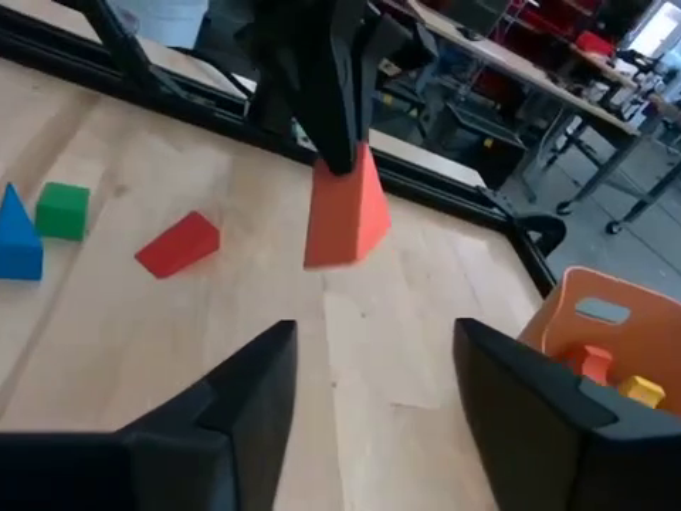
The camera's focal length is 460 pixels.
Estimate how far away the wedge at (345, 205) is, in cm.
22.1
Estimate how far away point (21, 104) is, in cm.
41.2
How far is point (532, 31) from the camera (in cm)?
388.0
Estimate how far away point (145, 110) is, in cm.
49.4
